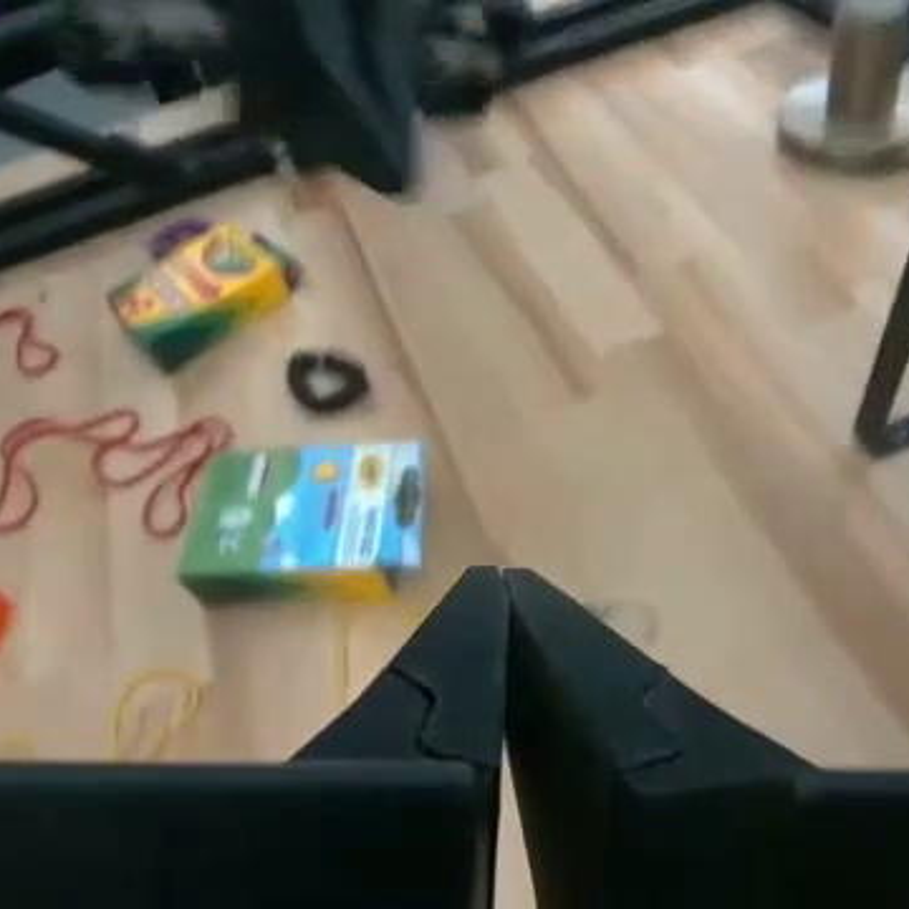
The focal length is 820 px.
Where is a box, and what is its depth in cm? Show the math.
Location: (309, 513)
Endpoints: (189, 524), (422, 520)
Span in pixels = √((422 - 189)² + (524 - 520)²) = 233 px
Actual span ≈ 11.3 cm
Distance from the camera = focal length · actual span / span in pixels = 820 · 11.3 / 233 = 39.8 cm
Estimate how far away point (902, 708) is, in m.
0.30
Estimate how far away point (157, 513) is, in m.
0.44
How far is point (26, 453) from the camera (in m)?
0.49
